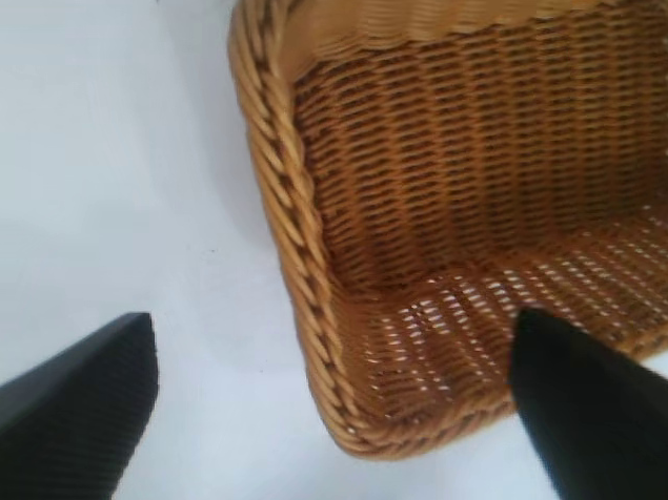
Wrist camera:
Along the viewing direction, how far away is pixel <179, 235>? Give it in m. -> I'd say 0.255 metres.
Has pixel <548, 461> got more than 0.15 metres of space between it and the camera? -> No.
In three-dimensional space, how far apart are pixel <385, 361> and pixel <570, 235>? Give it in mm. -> My estimate is 141 millimetres.
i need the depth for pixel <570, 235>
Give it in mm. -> The depth is 314 millimetres.
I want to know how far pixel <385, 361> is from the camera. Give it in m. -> The camera is 0.255 metres from pixel <385, 361>.
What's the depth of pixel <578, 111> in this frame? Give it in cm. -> Roughly 29.1 centimetres.
